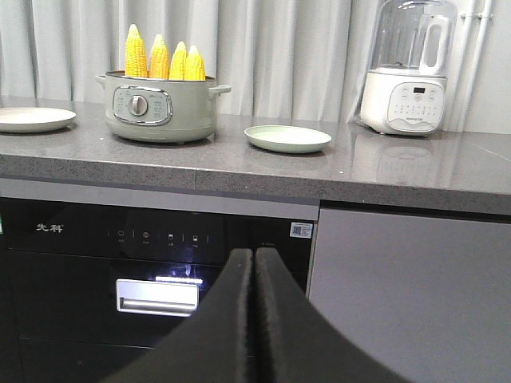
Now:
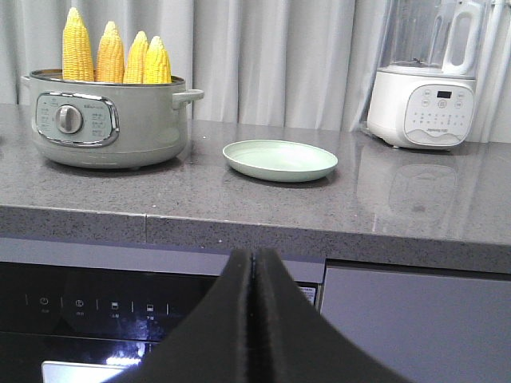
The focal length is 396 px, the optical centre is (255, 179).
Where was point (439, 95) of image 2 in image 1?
[415, 90]
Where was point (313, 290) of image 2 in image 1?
[310, 225]
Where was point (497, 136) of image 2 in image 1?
[470, 127]
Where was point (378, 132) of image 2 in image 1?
[369, 121]
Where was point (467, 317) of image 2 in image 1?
[421, 245]
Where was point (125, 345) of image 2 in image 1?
[177, 266]
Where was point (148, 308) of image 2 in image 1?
[194, 238]
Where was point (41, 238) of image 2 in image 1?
[123, 186]
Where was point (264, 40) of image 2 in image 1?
[275, 48]
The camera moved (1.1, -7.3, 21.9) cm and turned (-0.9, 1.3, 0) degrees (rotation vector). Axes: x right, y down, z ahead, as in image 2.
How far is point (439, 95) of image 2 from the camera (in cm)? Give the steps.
Match in image 1: (415, 90)
Lens distortion: small
Corrected for the turn = (415, 90) rotated by (0.9, -1.3, 0) degrees = (405, 84)
Shift in x = 405 - 439 = -34 px
Pixels from centre = 405 - 255 = 150 px
Depth = (focal length * move right - pixels from centre * move ahead) / shift = (396 * 1.1 - 150 * 21.9) / (-34) = (435.6 - 3285) / (-34) = -2849.4 / (-34) = 83.8 cm
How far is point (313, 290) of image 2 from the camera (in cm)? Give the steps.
Match in image 1: (310, 225)
Lens distortion: small
Corrected for the turn = (310, 225) rotated by (0.9, -1.3, 0) degrees = (301, 219)
Shift in y = 219 - 290 = -71 px
Pixels from centre = 219 - 179 = 40 px
Depth = (focal length * move down - pixels from centre * move ahead) / shift = (396 * (-7.3) - 40 * 21.9) / (-71) = (-2890.8 - 876) / (-71) = -3766.8 / (-71) = 53.1 cm
